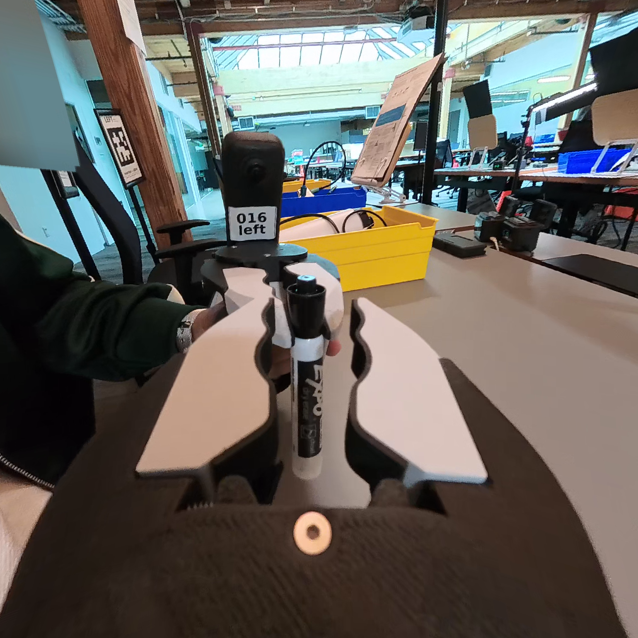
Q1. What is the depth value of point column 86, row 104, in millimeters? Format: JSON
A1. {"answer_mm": 4688}

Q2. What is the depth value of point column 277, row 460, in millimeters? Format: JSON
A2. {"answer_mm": 242}

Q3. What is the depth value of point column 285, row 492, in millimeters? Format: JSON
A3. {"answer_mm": 219}

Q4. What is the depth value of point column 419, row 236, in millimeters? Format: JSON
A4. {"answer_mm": 503}

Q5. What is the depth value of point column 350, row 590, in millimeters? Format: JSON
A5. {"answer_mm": 44}

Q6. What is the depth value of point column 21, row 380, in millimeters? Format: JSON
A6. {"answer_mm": 266}

